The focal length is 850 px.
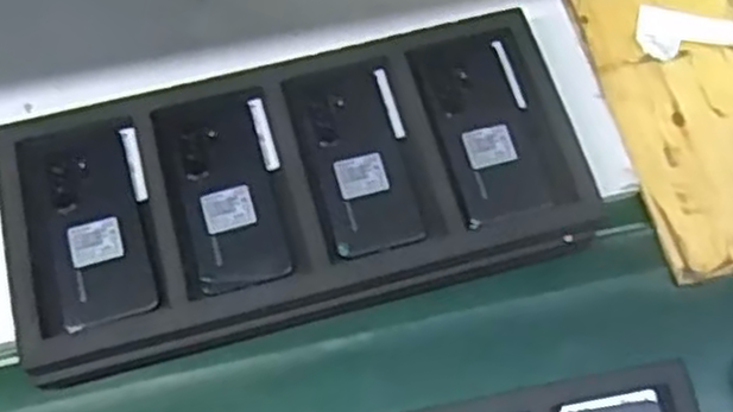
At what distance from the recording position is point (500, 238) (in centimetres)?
72.6

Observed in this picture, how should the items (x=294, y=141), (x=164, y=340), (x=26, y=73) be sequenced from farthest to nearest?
(x=26, y=73), (x=294, y=141), (x=164, y=340)

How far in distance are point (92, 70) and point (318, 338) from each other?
1.152ft

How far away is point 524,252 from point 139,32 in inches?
17.29

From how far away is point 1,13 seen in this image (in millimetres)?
852

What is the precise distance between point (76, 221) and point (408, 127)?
294 mm

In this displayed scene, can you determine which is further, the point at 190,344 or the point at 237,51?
the point at 237,51

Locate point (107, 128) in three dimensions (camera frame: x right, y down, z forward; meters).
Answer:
(-0.229, -0.068, 0.754)

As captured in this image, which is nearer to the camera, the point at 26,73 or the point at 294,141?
the point at 294,141

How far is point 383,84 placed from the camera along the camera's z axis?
77.4 centimetres

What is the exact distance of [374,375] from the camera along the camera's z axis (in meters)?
0.714

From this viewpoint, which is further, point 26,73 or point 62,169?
point 26,73

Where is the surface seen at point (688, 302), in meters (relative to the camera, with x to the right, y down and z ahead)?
(0.288, 0.086, 0.762)

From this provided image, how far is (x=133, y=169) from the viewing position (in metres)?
0.739

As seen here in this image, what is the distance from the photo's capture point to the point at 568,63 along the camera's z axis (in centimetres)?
84.1

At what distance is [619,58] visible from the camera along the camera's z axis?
85.2 centimetres

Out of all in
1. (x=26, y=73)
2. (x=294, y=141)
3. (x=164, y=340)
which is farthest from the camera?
(x=26, y=73)

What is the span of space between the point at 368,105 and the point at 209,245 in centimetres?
19.1

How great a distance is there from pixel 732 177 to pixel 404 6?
0.357 metres

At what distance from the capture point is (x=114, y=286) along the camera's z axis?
691 millimetres

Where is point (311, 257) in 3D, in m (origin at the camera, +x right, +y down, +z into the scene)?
(-0.045, 0.042, 0.704)

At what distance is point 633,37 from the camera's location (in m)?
0.859

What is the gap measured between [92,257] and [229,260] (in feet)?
0.368
